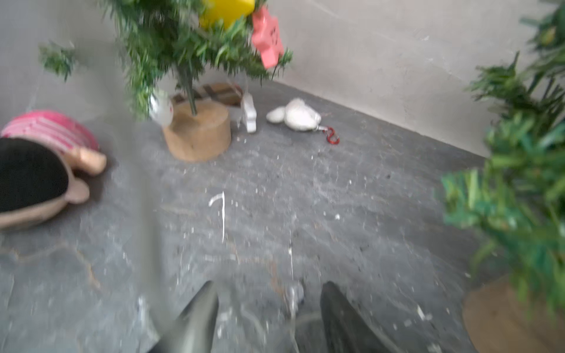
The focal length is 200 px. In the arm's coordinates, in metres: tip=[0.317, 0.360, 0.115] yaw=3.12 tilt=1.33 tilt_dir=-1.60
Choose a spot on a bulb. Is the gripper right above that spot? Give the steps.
Bulb: pixel (295, 295)
Going straight down, the gripper lands at: (269, 345)
Offset right in the image ≈ 0.024 m
Offset up in the image ≈ 0.035 m
Image right, in the arm's axes = (cos(yaw), sin(yaw)) = (cos(3.12), sin(3.12)) = (-1.000, 0.022)
Image up, in the arm's axes = (-sin(yaw), cos(yaw)) = (-0.022, -1.000)
Move = offset right × image right + offset up × image up = 0.024 × (-1.000, 0.022) + 0.035 × (-0.022, -1.000) = (-0.025, -0.034) m
New position = tip + move = (0.317, 0.360) + (-0.025, -0.034) = (0.292, 0.326) m
Distance to move = √((-0.025)² + (-0.034)²) = 0.042 m
Lined up (within 0.02 m)? 0.042 ≥ 0.02, so no
